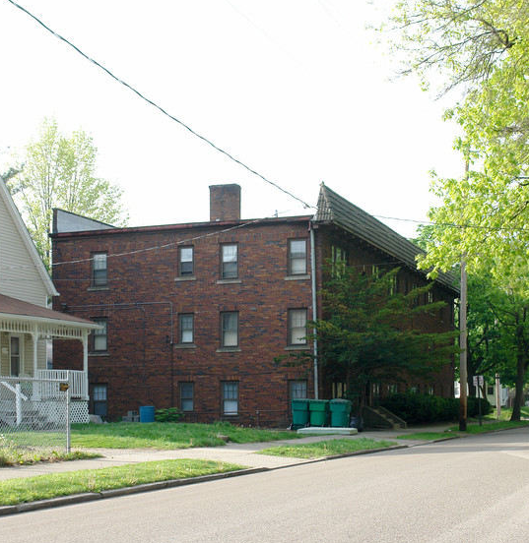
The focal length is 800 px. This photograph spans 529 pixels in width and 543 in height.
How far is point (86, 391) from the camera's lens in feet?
96.2

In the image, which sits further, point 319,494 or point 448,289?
point 448,289

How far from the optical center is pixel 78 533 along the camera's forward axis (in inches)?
324

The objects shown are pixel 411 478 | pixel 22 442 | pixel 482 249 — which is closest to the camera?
pixel 411 478

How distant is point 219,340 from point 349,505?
23211 mm

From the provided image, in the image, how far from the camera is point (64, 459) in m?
16.1

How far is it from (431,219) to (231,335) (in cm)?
1320

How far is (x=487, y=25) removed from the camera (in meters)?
17.1

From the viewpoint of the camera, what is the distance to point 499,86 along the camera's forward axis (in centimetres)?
1738

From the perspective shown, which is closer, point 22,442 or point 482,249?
point 22,442

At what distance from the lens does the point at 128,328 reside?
3447 centimetres

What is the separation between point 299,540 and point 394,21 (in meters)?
13.1

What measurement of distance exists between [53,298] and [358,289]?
48.3 feet

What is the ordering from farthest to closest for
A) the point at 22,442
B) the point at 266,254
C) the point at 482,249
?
the point at 266,254, the point at 482,249, the point at 22,442

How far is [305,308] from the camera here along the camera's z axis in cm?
3188

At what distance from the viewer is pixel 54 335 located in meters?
29.2

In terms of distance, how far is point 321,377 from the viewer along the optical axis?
30819 millimetres

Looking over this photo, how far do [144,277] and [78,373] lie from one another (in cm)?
656

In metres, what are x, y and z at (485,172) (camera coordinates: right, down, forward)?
(5.12, -2.29, 18.63)

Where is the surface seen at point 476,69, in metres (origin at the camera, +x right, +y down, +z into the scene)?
(4.64, -4.43, 17.68)

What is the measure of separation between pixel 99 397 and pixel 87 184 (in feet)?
59.7

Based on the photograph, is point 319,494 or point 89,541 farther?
point 319,494

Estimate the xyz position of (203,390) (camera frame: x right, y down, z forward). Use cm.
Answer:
(-255, 495, 3307)
